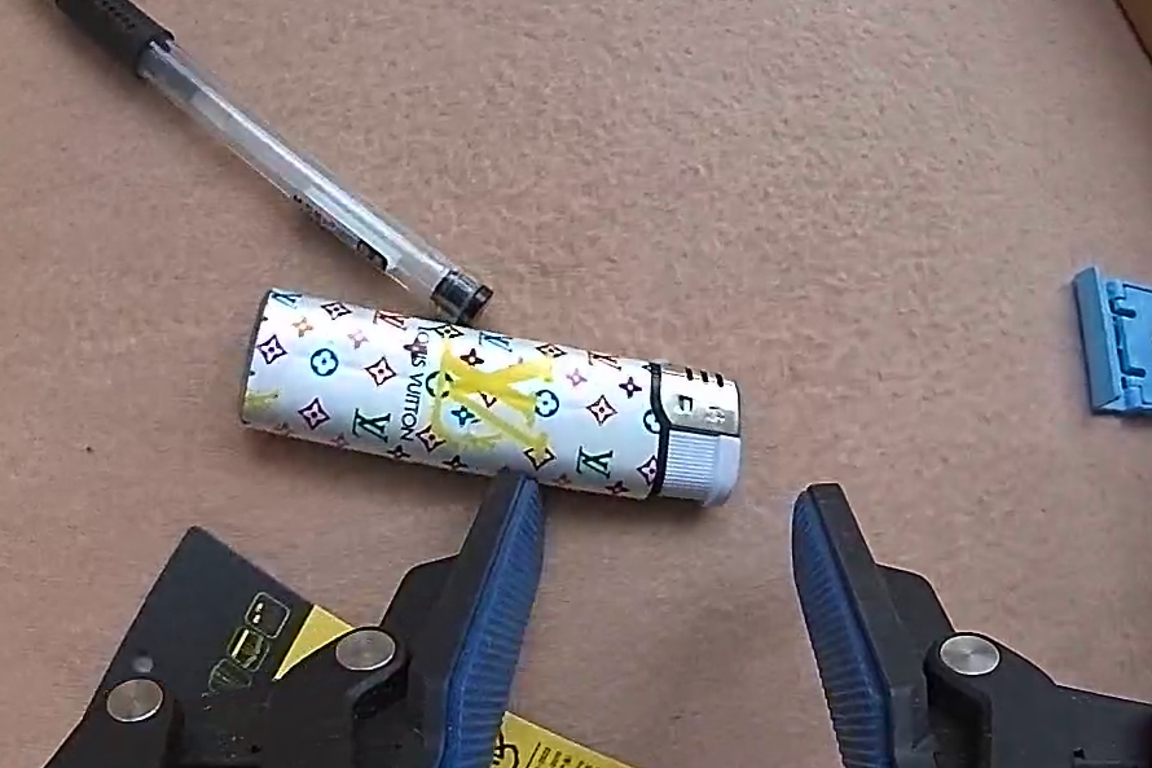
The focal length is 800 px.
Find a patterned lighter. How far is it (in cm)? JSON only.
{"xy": [335, 373], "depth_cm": 11.2}
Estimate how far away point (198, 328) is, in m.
0.116
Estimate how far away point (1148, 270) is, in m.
0.203
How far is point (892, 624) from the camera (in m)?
0.083
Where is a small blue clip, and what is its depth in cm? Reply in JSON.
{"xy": [1133, 378], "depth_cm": 17.9}
